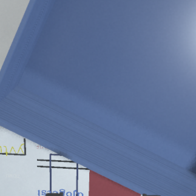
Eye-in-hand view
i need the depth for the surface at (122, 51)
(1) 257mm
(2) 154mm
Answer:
(1) 257mm
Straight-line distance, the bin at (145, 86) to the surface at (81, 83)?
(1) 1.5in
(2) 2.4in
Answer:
(2) 2.4in
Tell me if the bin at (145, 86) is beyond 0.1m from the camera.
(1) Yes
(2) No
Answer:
(1) Yes
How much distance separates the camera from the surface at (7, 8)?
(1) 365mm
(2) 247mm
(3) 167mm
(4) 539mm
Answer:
(2) 247mm
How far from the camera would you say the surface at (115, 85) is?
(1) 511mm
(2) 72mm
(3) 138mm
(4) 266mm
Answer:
(4) 266mm
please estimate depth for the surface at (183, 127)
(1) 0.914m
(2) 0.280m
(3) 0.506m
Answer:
(2) 0.280m
